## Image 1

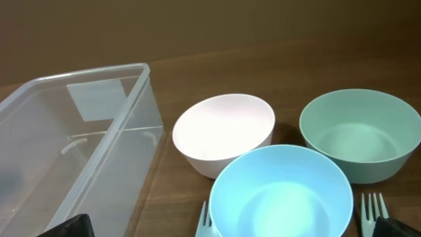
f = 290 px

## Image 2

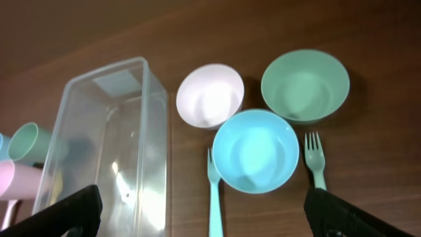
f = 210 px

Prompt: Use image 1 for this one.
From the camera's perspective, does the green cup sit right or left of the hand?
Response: right

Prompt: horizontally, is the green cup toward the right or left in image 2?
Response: left

